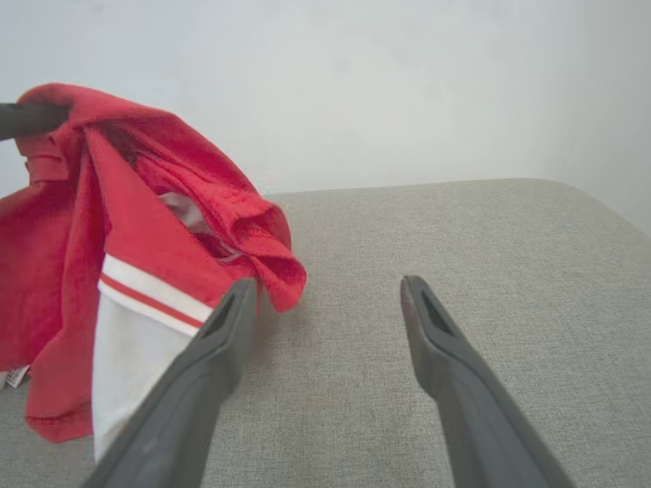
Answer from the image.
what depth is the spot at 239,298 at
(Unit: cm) 10.0 cm
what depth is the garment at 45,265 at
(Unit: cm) 21.7 cm
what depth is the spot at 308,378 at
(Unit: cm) 24.3 cm
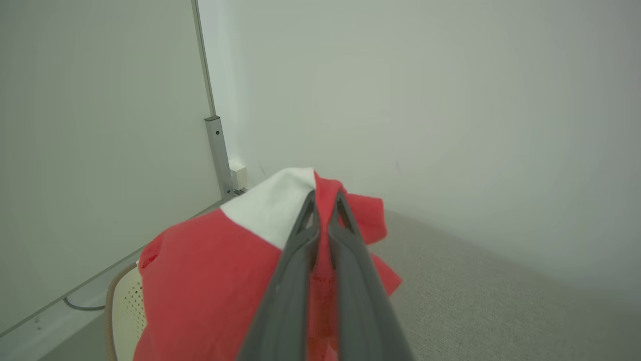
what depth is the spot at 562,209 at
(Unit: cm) 41.3 cm
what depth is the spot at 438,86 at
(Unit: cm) 46.0 cm
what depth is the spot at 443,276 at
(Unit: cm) 34.6 cm
